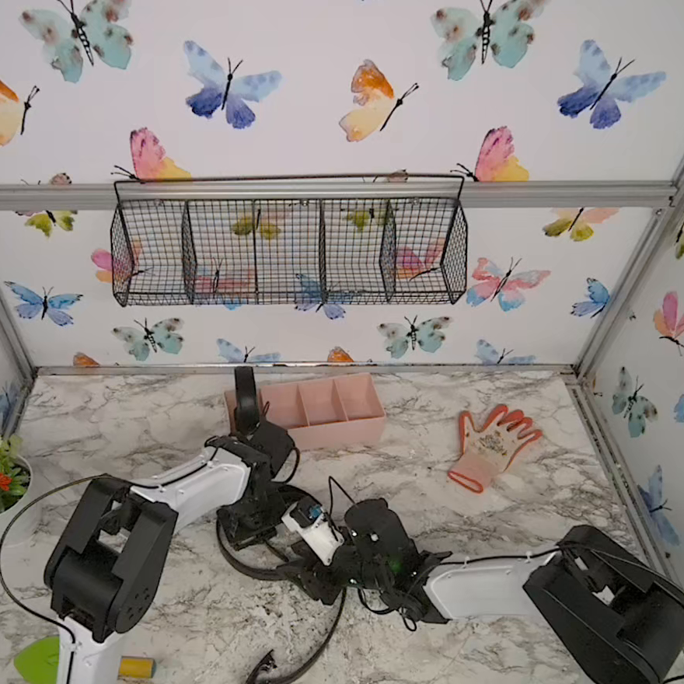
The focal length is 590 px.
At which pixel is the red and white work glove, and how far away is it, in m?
(486, 450), 1.091 m
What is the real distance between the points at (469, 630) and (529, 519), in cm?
24.2
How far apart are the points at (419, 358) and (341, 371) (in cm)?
16.9
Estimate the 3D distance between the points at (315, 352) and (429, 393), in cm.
25.4
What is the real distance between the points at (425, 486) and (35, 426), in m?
0.76
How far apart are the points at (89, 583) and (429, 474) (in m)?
0.70
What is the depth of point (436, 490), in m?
1.05
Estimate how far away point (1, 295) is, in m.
1.11
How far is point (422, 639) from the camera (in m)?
0.88
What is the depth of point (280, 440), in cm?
83.6
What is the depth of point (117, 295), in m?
0.92
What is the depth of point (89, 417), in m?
1.16
